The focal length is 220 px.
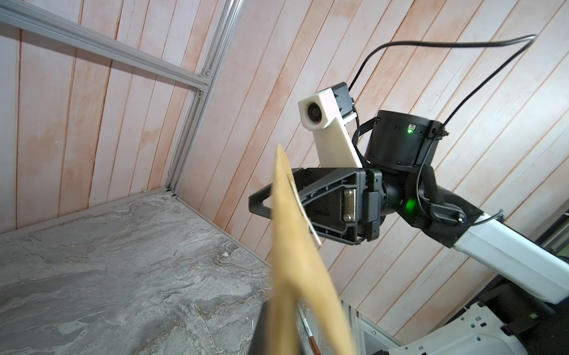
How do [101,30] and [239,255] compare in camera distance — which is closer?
[101,30]

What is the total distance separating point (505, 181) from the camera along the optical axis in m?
0.583

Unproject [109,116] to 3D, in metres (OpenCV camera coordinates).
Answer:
(-0.417, -0.134, 0.502)

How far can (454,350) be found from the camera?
0.361 m

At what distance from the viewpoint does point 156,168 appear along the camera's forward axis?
0.715 m

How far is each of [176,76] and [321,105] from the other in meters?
0.519

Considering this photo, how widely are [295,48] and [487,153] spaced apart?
0.579 m

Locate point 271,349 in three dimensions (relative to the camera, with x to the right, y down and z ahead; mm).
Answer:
(-4, 52, 67)

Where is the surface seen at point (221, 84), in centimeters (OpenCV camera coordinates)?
(-21.0, -28.8, 72.0)

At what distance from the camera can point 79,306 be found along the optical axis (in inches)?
13.90

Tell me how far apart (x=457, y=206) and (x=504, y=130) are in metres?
0.472

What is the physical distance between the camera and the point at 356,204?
0.637ft

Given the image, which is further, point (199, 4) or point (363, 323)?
point (363, 323)

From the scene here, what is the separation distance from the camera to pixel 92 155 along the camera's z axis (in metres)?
0.502

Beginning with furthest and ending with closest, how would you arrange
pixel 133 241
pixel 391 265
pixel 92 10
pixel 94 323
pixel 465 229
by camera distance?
pixel 391 265 > pixel 133 241 > pixel 92 10 > pixel 94 323 > pixel 465 229

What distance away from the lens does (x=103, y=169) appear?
21.33 inches

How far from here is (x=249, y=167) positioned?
29.50 inches

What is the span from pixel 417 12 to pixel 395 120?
51.6 centimetres

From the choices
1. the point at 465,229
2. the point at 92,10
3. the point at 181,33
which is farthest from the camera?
the point at 181,33

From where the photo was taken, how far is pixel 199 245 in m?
0.613

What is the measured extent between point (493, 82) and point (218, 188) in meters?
0.833

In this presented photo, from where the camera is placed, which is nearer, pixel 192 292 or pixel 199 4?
pixel 192 292

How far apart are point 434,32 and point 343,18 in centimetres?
23.0
